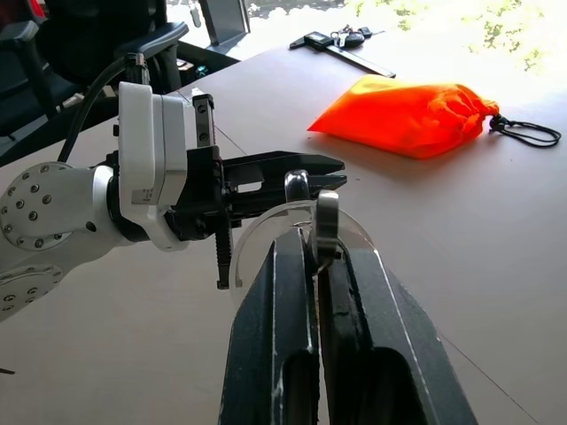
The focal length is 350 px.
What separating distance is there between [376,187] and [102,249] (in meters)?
0.279

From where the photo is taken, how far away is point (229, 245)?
0.203 metres

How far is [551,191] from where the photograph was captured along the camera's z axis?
13.40 inches

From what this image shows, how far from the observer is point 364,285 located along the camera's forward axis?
0.222ft

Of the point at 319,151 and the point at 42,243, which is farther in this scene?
the point at 319,151

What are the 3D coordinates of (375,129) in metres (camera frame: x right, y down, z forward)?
(0.109, -0.100, 0.401)

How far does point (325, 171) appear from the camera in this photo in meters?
0.211

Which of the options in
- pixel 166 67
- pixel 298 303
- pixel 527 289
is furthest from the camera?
pixel 166 67

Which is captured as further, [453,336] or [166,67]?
[166,67]

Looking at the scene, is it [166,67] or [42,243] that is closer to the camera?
[42,243]

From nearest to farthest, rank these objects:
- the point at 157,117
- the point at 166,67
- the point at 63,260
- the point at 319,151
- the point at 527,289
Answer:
the point at 157,117 → the point at 63,260 → the point at 527,289 → the point at 319,151 → the point at 166,67

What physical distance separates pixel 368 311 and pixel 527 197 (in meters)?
0.360

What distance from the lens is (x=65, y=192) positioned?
0.638 ft

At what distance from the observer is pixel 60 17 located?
0.918 metres

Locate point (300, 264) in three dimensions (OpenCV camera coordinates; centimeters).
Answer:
(0.4, 1.0, 7.6)

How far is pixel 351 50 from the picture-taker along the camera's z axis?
0.609 meters

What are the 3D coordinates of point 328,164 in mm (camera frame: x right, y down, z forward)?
(29, -31, 209)

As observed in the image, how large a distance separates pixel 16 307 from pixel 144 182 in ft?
0.458

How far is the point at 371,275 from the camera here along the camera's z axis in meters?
0.071

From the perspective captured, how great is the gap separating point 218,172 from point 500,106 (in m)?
0.408

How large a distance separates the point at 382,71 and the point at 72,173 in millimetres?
483

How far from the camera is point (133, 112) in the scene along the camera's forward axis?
152 millimetres

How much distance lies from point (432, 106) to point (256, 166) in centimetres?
25.4
